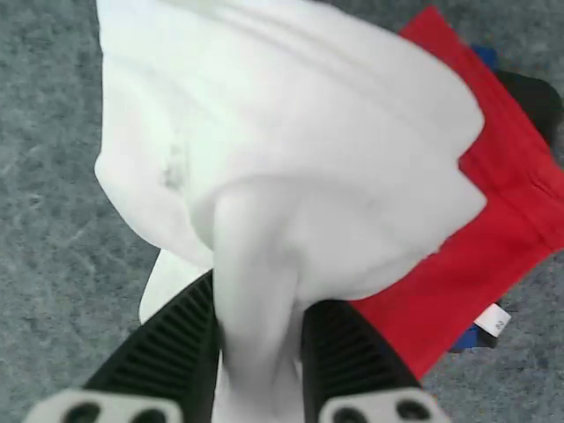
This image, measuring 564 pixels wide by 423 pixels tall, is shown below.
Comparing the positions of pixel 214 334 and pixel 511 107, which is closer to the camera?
pixel 214 334

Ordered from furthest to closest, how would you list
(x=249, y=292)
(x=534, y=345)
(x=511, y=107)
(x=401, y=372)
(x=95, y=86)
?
(x=534, y=345) > (x=95, y=86) > (x=511, y=107) > (x=249, y=292) > (x=401, y=372)

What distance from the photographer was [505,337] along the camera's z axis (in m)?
0.280

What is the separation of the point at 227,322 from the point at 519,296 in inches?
9.41

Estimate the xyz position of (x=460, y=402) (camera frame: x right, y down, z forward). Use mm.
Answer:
(123, 138, 289)

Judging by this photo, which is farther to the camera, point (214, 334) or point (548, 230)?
point (548, 230)

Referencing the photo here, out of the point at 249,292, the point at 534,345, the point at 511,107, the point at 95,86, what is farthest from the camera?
the point at 534,345

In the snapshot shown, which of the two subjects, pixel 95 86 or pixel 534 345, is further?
pixel 534 345

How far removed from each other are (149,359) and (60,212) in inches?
7.41

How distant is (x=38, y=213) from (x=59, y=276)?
40 mm

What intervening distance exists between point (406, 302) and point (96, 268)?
18.5 cm

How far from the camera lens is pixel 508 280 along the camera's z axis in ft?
0.678

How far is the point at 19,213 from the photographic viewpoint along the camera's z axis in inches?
9.31

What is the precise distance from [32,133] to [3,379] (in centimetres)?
16.4

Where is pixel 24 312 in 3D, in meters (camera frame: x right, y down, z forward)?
(-0.168, 0.063, 0.250)

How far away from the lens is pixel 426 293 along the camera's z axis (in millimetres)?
207

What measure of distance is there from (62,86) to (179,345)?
0.194 metres

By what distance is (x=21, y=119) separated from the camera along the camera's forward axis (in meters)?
0.225

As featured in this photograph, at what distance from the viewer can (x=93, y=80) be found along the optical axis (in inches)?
8.79

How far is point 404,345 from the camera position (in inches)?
7.91

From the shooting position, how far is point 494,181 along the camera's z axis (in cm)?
20.0

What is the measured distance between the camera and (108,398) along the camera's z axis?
72mm

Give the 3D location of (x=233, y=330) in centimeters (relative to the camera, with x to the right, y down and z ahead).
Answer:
(-1.6, 3.3, 11.3)
